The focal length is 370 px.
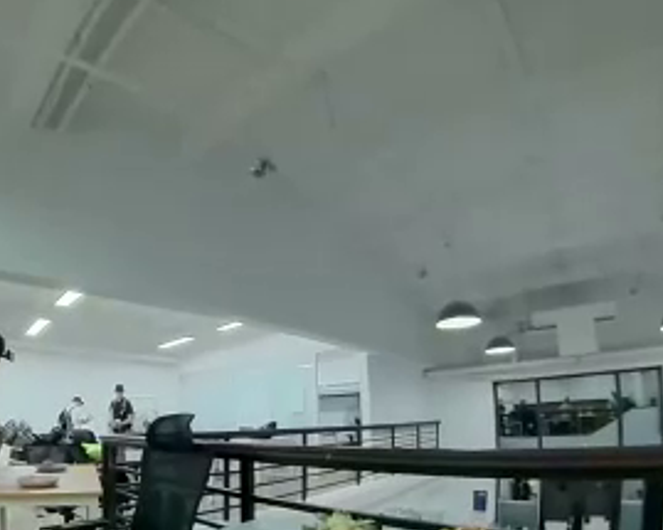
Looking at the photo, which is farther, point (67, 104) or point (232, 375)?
point (232, 375)

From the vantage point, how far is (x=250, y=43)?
257.9 centimetres

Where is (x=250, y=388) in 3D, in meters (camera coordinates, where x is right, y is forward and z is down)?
(-1.236, 5.688, 1.940)

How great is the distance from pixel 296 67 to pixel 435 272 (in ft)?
12.017

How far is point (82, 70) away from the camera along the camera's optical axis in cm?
216.9

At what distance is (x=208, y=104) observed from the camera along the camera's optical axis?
9.668 ft

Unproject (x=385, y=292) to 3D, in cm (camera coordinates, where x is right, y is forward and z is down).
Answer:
(77.1, 561.5, 37.0)

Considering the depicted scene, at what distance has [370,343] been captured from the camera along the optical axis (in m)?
5.251

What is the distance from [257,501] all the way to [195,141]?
297.2 cm

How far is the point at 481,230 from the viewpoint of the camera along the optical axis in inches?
192.11

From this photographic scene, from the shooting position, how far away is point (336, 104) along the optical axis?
322.4 centimetres

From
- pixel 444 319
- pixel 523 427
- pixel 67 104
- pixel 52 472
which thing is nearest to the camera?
pixel 52 472

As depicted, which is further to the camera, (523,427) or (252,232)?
(523,427)

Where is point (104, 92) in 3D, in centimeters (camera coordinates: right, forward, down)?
(-158.1, 255.3, -144.2)

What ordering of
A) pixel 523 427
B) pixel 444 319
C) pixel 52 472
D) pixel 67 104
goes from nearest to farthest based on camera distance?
pixel 52 472, pixel 67 104, pixel 444 319, pixel 523 427

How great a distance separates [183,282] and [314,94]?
1895 mm

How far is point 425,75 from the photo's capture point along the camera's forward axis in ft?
9.991

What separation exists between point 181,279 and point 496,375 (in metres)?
5.734

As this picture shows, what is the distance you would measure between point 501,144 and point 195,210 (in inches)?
113.05

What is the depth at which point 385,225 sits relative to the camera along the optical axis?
4.761m

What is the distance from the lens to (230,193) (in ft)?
12.242

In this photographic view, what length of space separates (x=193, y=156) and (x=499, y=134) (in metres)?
2.728

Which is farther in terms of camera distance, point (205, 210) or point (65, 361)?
point (65, 361)
